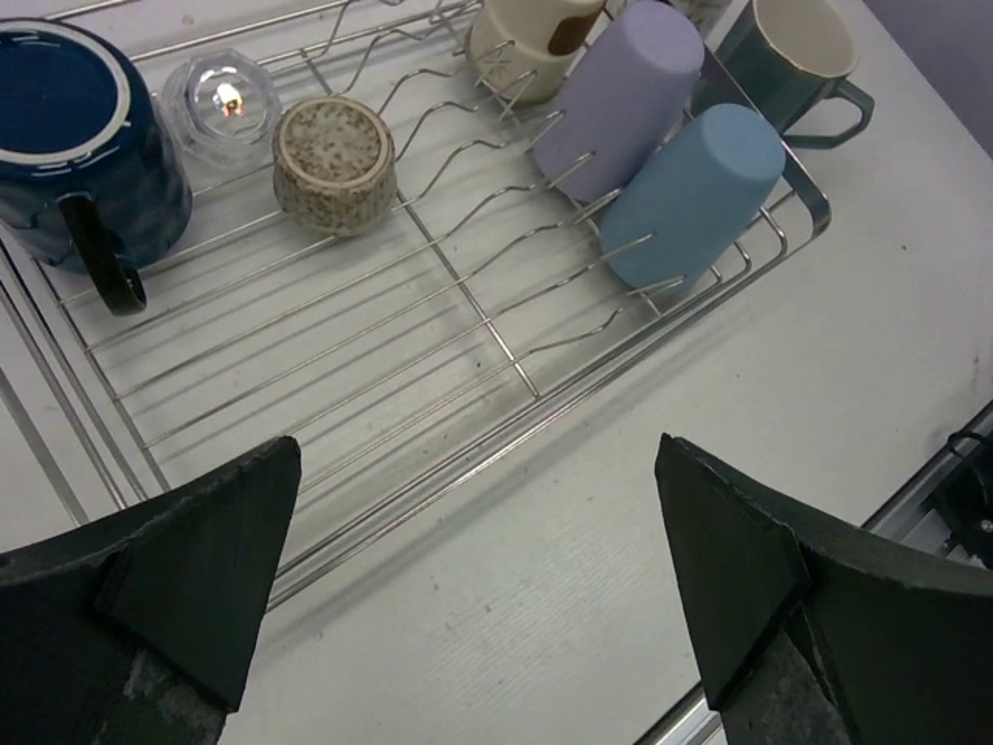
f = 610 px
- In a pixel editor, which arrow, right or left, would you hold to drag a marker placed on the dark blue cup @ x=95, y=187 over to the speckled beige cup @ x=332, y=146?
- right
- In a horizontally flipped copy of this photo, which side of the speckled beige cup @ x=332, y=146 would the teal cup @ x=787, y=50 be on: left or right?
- left
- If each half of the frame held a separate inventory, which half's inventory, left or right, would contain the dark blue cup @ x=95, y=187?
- left
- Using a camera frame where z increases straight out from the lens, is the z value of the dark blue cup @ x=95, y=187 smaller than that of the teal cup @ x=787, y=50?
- yes
